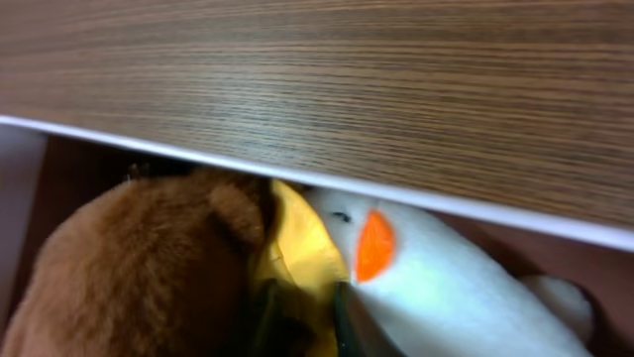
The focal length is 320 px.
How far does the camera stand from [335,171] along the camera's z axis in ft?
0.452

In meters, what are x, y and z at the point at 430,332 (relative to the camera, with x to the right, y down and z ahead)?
(0.027, 0.036, 0.073)

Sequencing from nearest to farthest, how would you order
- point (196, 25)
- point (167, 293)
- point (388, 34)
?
point (167, 293), point (388, 34), point (196, 25)

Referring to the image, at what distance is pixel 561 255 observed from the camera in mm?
103

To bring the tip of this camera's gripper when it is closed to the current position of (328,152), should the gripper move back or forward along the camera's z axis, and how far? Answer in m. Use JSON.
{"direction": "forward", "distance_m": 0.045}

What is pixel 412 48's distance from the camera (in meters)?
0.130

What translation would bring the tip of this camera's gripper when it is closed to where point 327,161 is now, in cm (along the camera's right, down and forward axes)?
(0.6, -4.2, 4.5)

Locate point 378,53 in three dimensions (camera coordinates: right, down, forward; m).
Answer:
(0.027, -0.053, 0.136)

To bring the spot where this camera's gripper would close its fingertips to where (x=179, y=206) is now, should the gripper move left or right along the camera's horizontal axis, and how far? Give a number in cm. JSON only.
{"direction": "left", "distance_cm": 3.7}

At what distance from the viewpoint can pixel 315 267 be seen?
0.083 meters

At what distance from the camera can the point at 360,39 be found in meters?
0.140

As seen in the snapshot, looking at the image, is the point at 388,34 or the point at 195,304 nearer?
the point at 195,304

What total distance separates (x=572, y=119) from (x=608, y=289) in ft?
0.179

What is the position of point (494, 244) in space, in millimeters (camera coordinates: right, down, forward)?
(63, 23, 111)

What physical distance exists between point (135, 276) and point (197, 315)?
0.055 feet

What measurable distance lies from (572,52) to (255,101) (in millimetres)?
127

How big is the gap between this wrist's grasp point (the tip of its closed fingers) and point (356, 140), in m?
0.067

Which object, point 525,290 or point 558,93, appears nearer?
point 525,290

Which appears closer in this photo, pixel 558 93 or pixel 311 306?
pixel 311 306

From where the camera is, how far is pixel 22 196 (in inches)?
8.75

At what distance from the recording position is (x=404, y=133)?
0.420ft

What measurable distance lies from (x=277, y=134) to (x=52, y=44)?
212mm

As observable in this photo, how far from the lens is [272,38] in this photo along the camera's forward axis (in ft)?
0.519

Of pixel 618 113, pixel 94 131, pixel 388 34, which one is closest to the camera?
pixel 618 113

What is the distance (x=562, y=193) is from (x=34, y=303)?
153 millimetres

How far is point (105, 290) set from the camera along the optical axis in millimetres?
70

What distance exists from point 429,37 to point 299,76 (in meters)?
0.058
